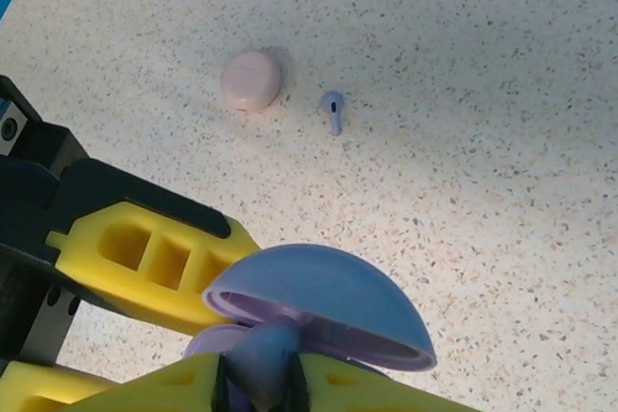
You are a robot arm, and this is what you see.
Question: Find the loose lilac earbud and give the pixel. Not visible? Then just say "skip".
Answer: column 333, row 109

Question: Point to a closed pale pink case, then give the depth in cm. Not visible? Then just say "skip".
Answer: column 251, row 79, 37.3 centimetres

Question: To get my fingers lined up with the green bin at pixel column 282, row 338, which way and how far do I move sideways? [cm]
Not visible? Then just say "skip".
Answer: skip

